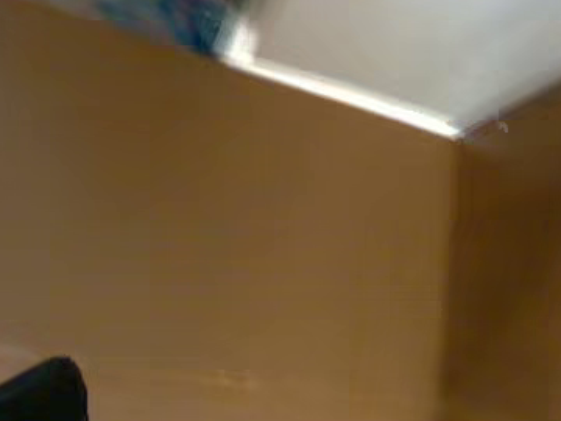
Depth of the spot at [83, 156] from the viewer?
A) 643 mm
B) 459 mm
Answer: A) 643 mm
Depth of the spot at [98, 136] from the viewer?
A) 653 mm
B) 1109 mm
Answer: A) 653 mm
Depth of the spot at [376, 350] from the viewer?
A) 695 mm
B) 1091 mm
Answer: A) 695 mm
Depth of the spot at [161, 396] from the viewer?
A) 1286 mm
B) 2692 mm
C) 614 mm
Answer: C) 614 mm
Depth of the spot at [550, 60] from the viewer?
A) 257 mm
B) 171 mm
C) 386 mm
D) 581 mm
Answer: D) 581 mm
